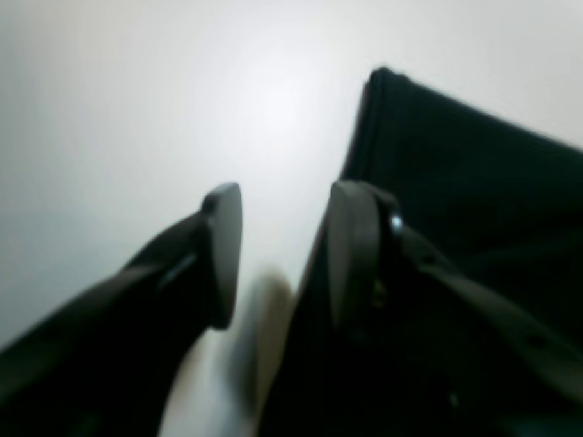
Which is at less depth: the surface at column 347, row 39 or the surface at column 487, row 218?
The surface at column 487, row 218.
what is distance between the surface at column 555, row 16 and the surface at column 19, row 206
About 33.3 cm.
Let me know the depth of the surface at column 117, row 194.
About 15.6 cm.
Which lies at a shorter distance from the camera: the surface at column 555, row 16 or the surface at column 19, row 206?
The surface at column 19, row 206.
